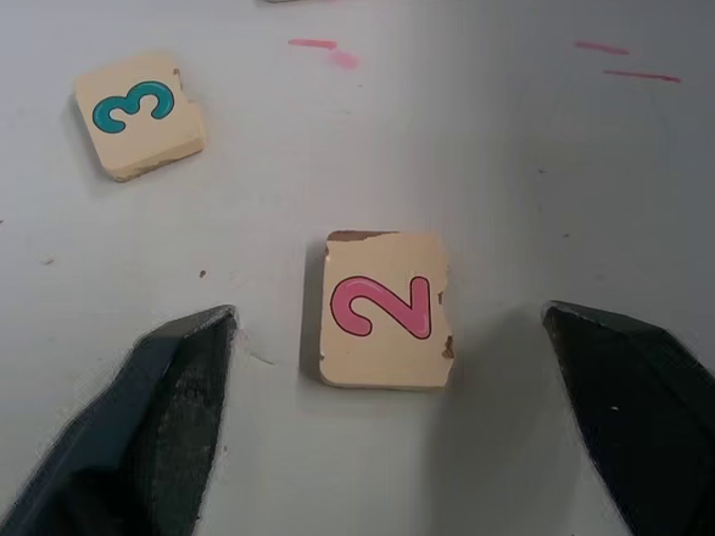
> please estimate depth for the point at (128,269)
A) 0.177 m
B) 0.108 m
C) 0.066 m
B
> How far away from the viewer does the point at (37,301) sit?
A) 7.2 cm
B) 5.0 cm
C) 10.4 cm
C
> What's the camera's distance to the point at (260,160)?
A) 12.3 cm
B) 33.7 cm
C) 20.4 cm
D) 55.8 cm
A
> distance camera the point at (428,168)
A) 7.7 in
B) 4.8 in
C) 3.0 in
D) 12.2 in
B
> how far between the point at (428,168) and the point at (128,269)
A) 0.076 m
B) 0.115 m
A
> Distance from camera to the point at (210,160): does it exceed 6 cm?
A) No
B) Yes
B
